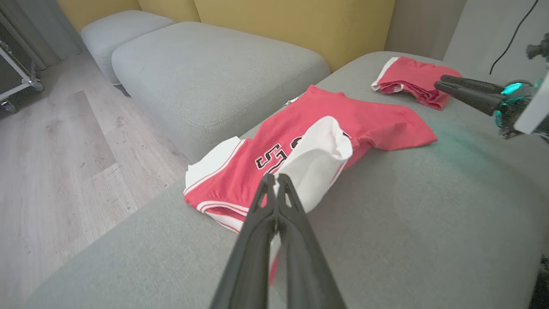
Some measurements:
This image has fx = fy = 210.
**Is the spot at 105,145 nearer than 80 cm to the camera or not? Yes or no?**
No

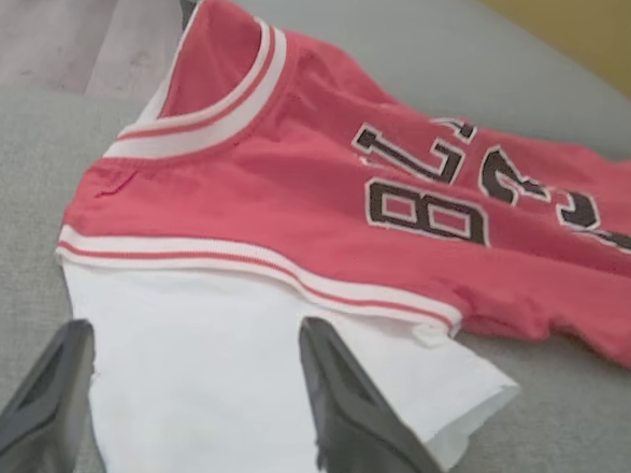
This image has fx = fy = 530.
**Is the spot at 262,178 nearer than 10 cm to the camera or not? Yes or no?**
No

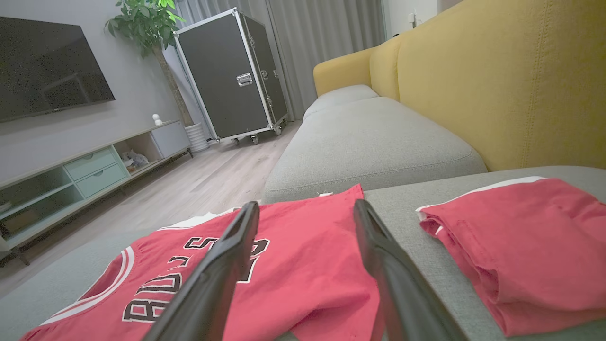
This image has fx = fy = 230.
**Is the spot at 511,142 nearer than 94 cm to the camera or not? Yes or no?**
Yes

